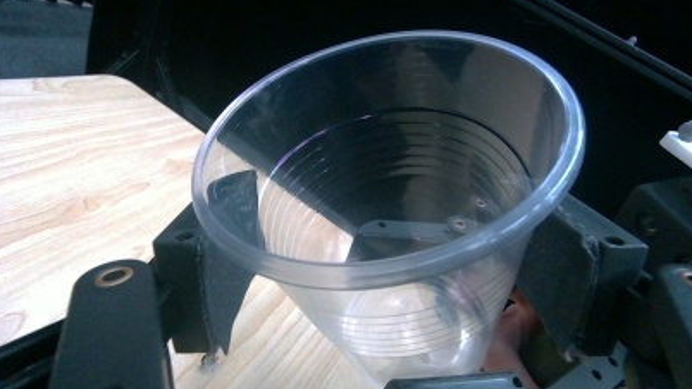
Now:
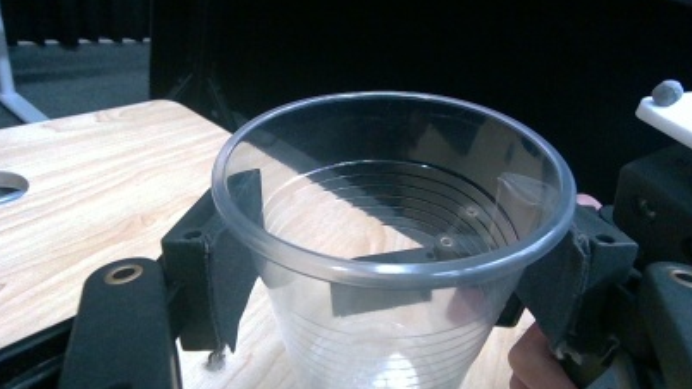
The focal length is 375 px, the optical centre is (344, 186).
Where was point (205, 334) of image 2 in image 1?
[198, 337]
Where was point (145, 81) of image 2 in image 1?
[82, 51]
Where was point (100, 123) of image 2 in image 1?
[38, 91]
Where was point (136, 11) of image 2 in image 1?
out of view
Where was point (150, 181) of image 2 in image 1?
[95, 162]
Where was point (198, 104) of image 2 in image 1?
[143, 83]
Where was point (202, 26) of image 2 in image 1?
[155, 1]
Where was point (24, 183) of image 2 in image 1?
out of view
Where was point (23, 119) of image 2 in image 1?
out of view
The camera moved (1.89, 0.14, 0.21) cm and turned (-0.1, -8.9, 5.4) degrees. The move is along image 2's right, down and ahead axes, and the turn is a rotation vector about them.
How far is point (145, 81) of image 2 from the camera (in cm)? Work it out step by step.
In image 1: (82, 51)
Lens distortion: small
Corrected for the turn = (82, 51) rotated by (0.1, 8.9, -5.4) degrees = (150, 83)
Shift in x = 150 - 145 = 5 px, too small to triangulate
Depth ≈ 186.5 cm
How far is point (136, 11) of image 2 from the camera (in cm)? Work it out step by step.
In image 1: out of view, so can't triangulate
Depth ≈ 212.3 cm
